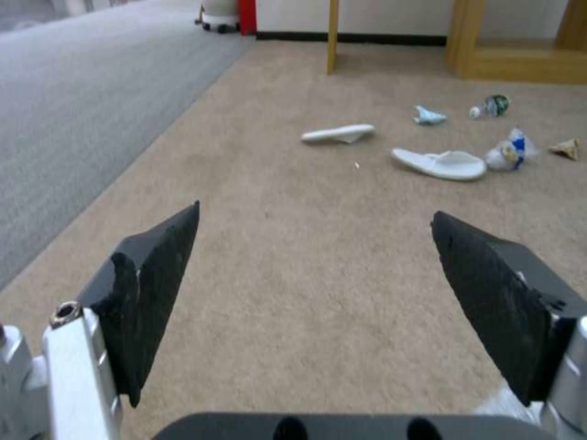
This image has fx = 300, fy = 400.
1. I'd like the distance from the camera to the surface at (x=86, y=62).
[A] 262.8 cm
[B] 181.2 cm
[B]
2. Next: the surface at (x=284, y=43) or the surface at (x=435, y=392), which is closer to the camera?
[A] the surface at (x=435, y=392)
[B] the surface at (x=284, y=43)
[A]
3. Let me know the depth of the surface at (x=140, y=212).
[A] 285.0 cm
[B] 146.9 cm
[C] 75.7 cm
[D] 553.0 cm
[C]
4. The surface at (x=121, y=188) — depth?
[A] 39.6 cm
[B] 57.5 cm
[C] 121.3 cm
[D] 83.5 cm
[D]
5. What's the distance from my viewpoint to the surface at (x=19, y=261)?
[A] 65.1 cm
[B] 31.5 cm
[A]
6. Is the surface at (x=217, y=192) out past 200 cm from the camera?
[A] Yes
[B] No
[B]
